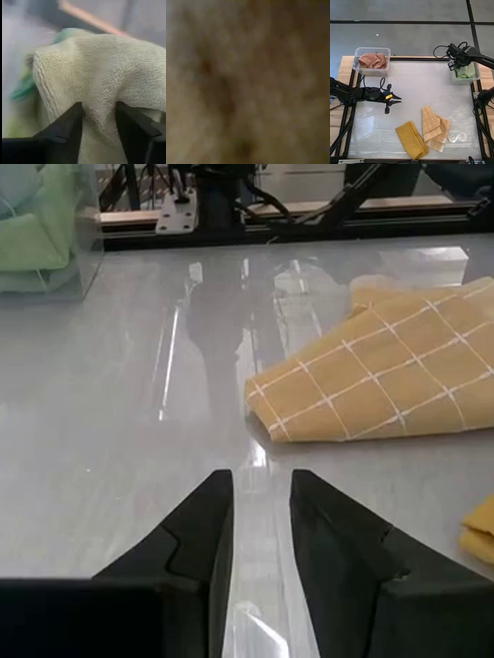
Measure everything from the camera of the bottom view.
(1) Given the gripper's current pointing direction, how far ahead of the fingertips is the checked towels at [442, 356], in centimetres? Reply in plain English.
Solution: About 19.6 centimetres, forward only.
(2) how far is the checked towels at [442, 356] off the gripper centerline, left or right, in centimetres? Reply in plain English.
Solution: 13.4 centimetres right, more or less.
